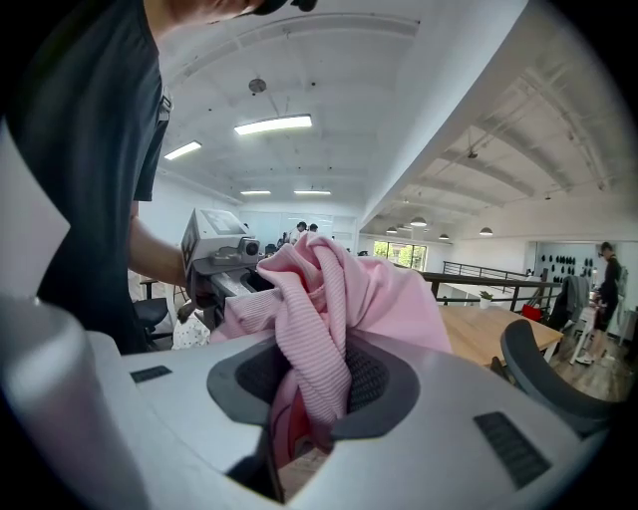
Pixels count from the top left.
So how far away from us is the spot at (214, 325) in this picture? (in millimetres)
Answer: 174 millimeters
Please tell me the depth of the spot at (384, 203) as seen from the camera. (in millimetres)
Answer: 2886 millimeters
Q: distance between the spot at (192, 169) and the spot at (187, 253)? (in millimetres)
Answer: 6008 millimeters
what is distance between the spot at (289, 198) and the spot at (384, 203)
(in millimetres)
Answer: 3840 millimeters
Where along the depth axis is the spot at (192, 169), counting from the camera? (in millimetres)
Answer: 3724 millimeters
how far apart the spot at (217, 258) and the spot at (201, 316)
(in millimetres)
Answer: 116 millimeters
